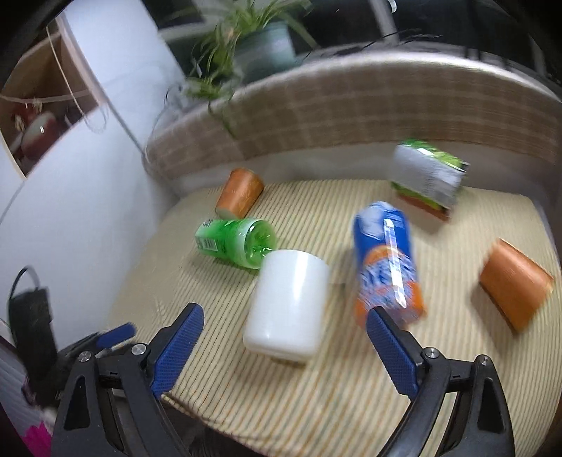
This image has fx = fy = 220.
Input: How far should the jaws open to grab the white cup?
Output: 7 centimeters
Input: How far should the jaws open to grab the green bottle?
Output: 6 centimeters
